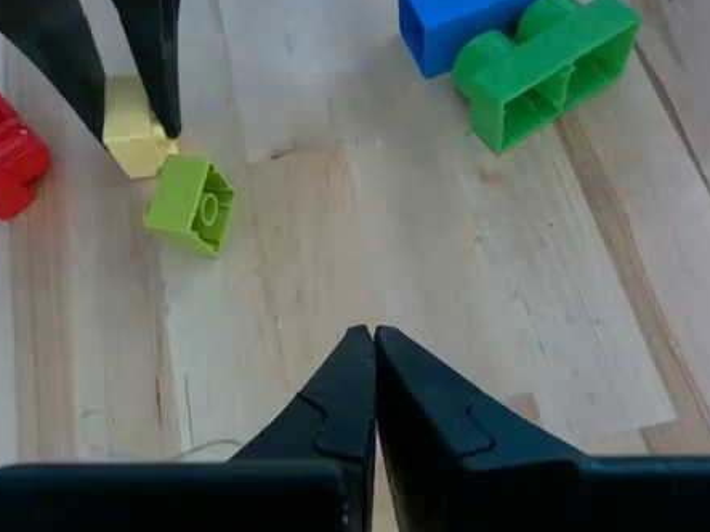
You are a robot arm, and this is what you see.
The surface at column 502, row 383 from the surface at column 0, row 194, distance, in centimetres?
23.1
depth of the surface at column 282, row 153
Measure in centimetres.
23.5
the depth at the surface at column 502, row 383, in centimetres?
19.3
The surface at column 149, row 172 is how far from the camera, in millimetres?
239
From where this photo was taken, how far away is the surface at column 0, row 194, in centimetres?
22.9
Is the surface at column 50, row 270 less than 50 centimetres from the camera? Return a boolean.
true
